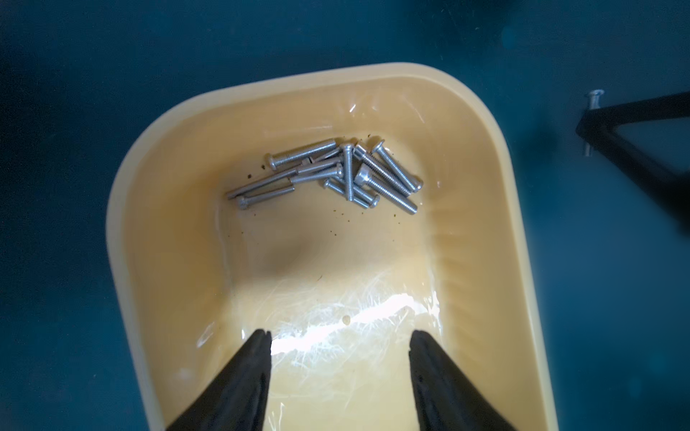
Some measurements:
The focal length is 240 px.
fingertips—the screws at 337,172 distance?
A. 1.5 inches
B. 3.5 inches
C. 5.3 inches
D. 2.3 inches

B

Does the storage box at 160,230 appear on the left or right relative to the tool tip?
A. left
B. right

A

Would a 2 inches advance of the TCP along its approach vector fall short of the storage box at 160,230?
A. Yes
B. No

B

